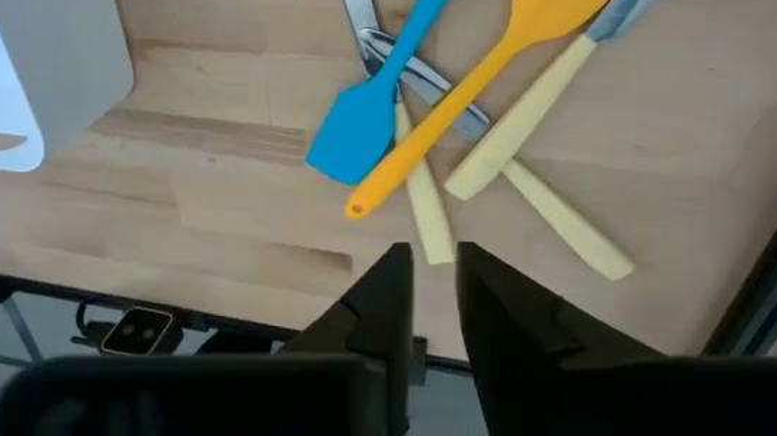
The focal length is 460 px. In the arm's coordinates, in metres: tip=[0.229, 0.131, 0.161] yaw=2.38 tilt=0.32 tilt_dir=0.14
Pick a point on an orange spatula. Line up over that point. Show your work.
Orange spatula: at (521, 27)
Going straight down, the gripper lands at: (472, 38)
Offset right in the image ~ 0.024 m
Offset up in the image ~ 0.009 m
Image right, in the arm's axes = (cos(yaw), sin(yaw)) = (cos(2.38), sin(2.38)) = (-0.724, 0.690)
Image up, in the arm's axes = (-sin(yaw), cos(yaw)) = (-0.690, -0.724)
Move = offset right * image right + offset up * image up = 0.024 * (-0.724, 0.690) + 0.009 * (-0.690, -0.724) = (-0.024, 0.010) m
Target = tip + move = (0.229, 0.131) + (-0.024, 0.010) = (0.205, 0.141) m
Length of the move = sqrt((-0.024)**2 + 0.010**2) = 0.026 m
Lined up before moving (within 0.02 m)? 0.026 >= 0.02, so no
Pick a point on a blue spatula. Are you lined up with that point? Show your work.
Blue spatula: at (399, 57)
Going straight down, the gripper lands at: (472, 38)
Offset right in the image ~ -0.036 m
Offset up in the image ~ -0.010 m
Image right, in the arm's axes = (cos(yaw), sin(yaw)) = (cos(2.38), sin(2.38)) = (-0.724, 0.690)
Image up, in the arm's axes = (-sin(yaw), cos(yaw)) = (-0.690, -0.724)
Move = offset right * image right + offset up * image up = -0.036 * (-0.724, 0.690) + (-0.010) * (-0.690, -0.724) = (0.033, -0.018) m
Target = tip + move = (0.229, 0.131) + (0.033, -0.018) = (0.262, 0.113) m
Length of the move = sqrt(0.033**2 + (-0.018)**2) = 0.038 m
Lined up (within 0.02 m)? 0.038 >= 0.02, so no
